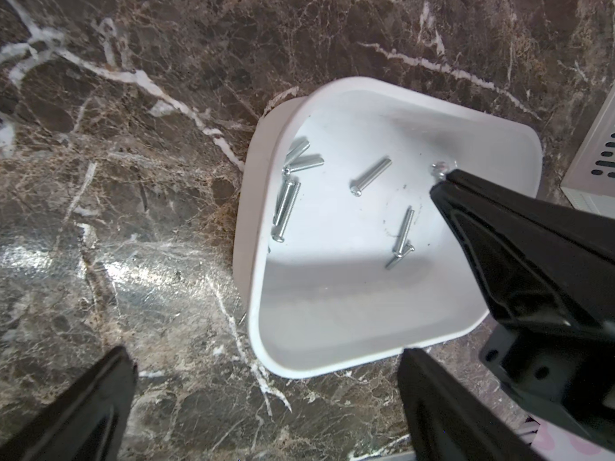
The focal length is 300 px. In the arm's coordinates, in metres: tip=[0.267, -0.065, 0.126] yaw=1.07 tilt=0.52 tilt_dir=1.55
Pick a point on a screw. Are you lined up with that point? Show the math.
Screw: pixel (366, 179)
Going straight down, the gripper lands at: (187, 237)
Gap right in the image: about 0.145 m
Gap up in the image: about 0.025 m
Image right, in the arm's axes = (cos(yaw), sin(yaw)) = (cos(1.07), sin(1.07)) = (0.480, 0.877)
Image up, in the arm's axes = (-sin(yaw), cos(yaw)) = (-0.877, 0.480)
Move = gap right * image right + gap up * image up = 0.145 * (0.480, 0.877) + 0.025 * (-0.877, 0.480) = (0.048, 0.139) m
Target = tip + move = (0.267, -0.065) + (0.048, 0.139) = (0.315, 0.074) m
Length of the move = sqrt(0.048^2 + 0.139^2) = 0.147 m
Lined up (within 0.02 m)? 0.147 >= 0.02, so no
